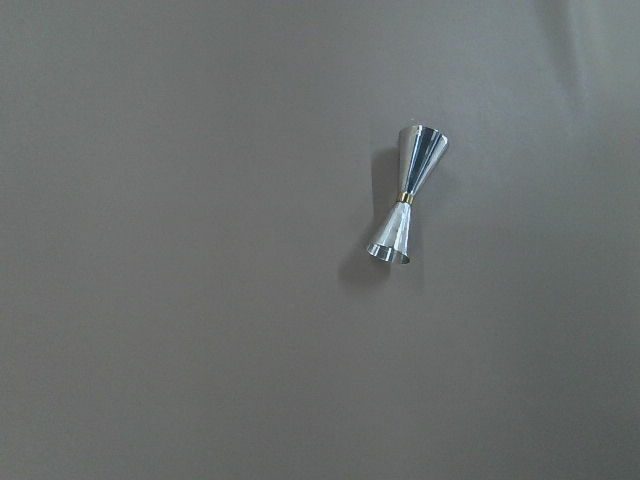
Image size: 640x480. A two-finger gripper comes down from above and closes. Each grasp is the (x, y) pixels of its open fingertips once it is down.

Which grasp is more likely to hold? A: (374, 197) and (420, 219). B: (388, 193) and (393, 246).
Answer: A

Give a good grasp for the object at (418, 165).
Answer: [[380, 189], [421, 208]]

